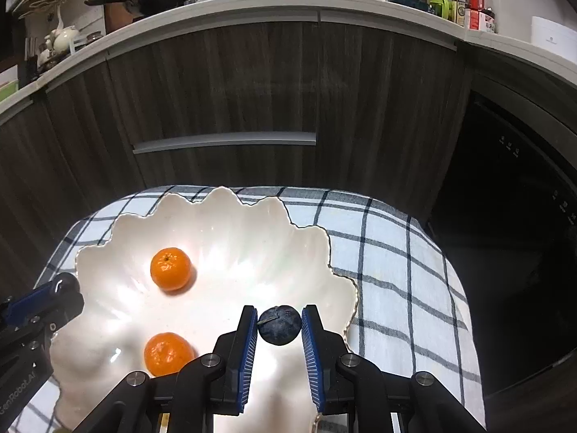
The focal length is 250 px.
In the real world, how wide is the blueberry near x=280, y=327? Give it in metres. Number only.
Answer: 0.021
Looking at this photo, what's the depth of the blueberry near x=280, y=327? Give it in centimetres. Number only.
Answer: 11.0
